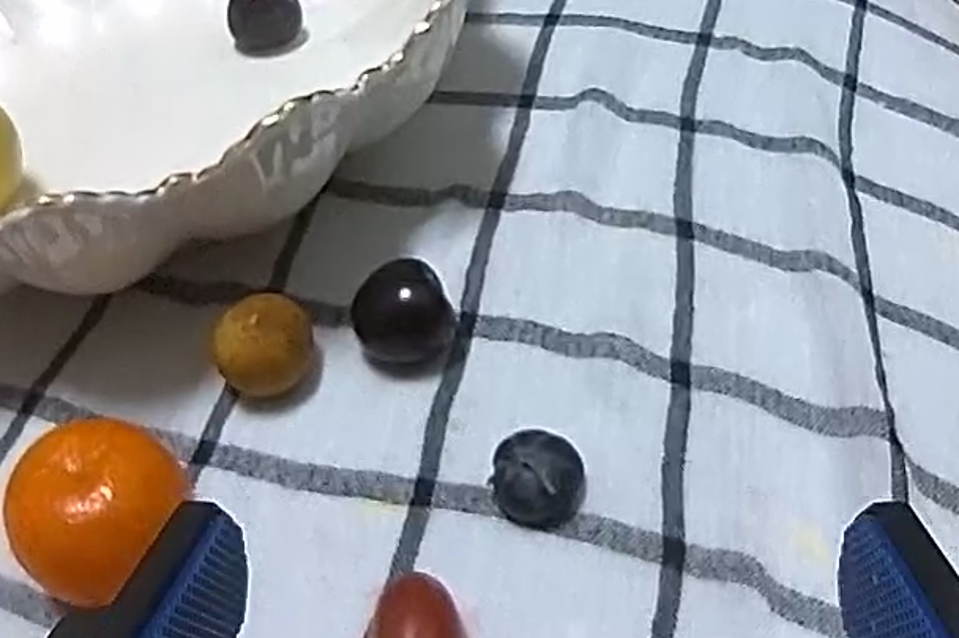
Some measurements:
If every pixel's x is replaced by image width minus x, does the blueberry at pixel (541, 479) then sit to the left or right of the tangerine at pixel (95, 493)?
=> left
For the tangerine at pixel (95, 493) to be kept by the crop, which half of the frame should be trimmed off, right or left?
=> right
